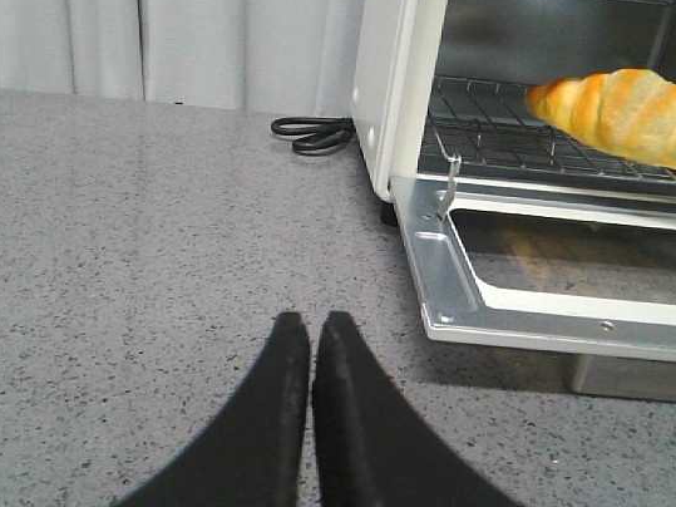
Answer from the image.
the bread near 630,114 offset left or right of the gripper ... 0.193m right
the bread near 630,114 along-axis distance ahead of gripper ... 0.266m
